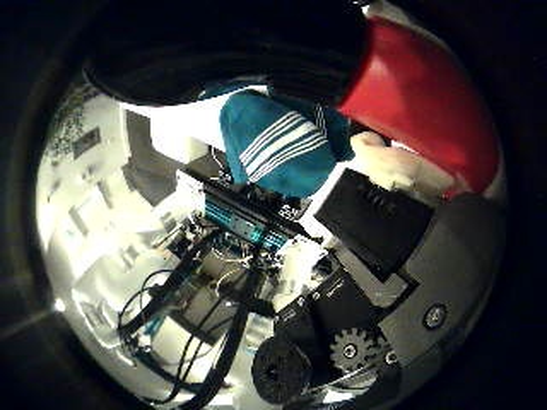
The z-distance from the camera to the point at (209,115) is 31.8 cm.
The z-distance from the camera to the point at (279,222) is 39.8 cm.
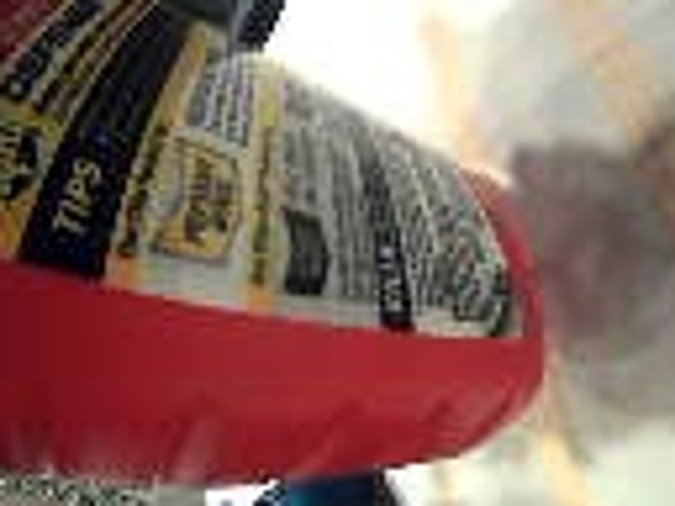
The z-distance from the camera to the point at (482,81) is 13.9 cm.
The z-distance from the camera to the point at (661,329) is 6.9 cm.
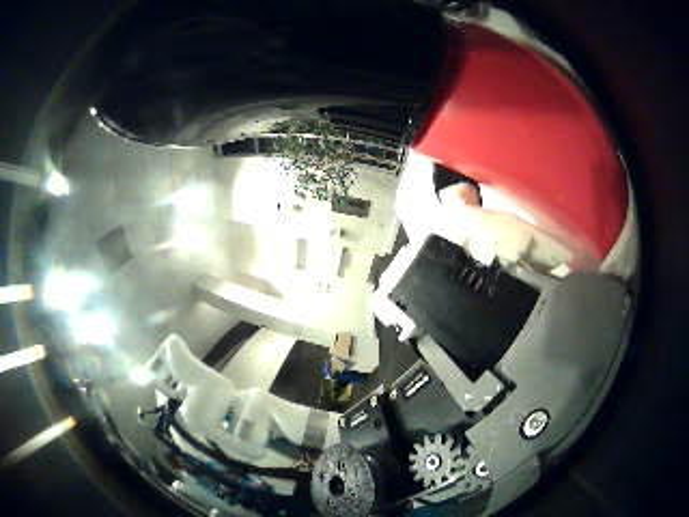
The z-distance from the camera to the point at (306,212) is 317.5 cm.
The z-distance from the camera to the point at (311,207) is 312.7 cm.
